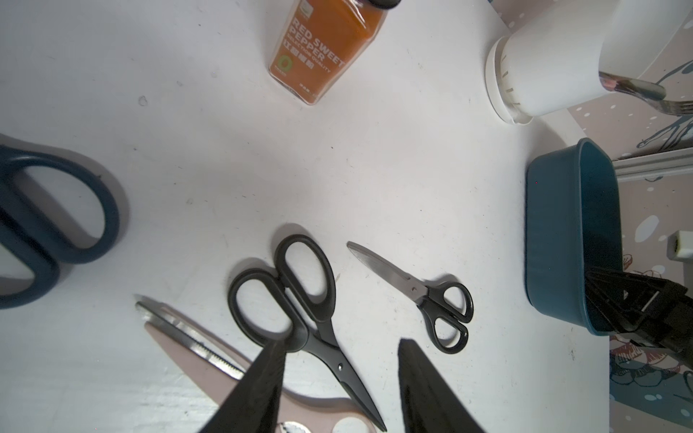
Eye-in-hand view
Determine whether the wide-looped black-handled scissors near column 318, row 343 or the orange spice bottle near column 330, row 29 is closer to the gripper's fingertip.
Answer: wide-looped black-handled scissors
How far must I push the gripper forward so the fingertips line up with the short black-handled scissors near column 436, row 309 in inches?
Answer: 4.4
Sideways adjustment for the short black-handled scissors near column 436, row 309 in inches? Positive means left.
Answer: -3.7
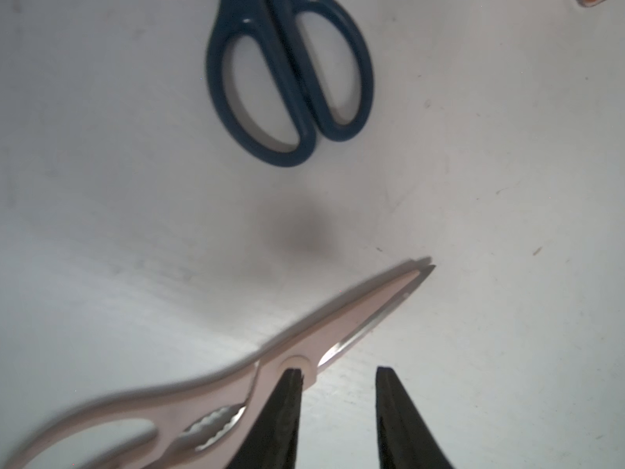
How far must I push the gripper forward so the fingertips line up with the wide-looped black-handled scissors near column 262, row 20 in inches?
Answer: 2.3
Sideways adjustment for the wide-looped black-handled scissors near column 262, row 20 in inches? Use signs: + is left.
Answer: 1.2
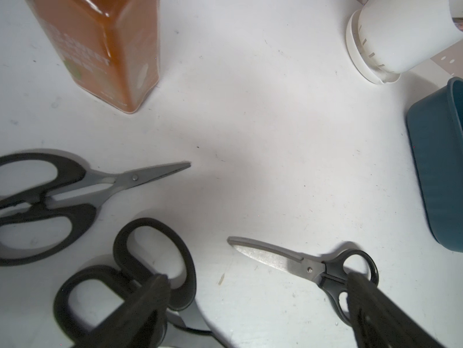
How far must I push the gripper forward so the fingertips line up with the short black-handled scissors near column 187, row 332 in inches?
Answer: 0.4
Sideways adjustment for the wide-looped black-handled scissors near column 79, row 208 in inches? Count left as positive.
Answer: 4.5
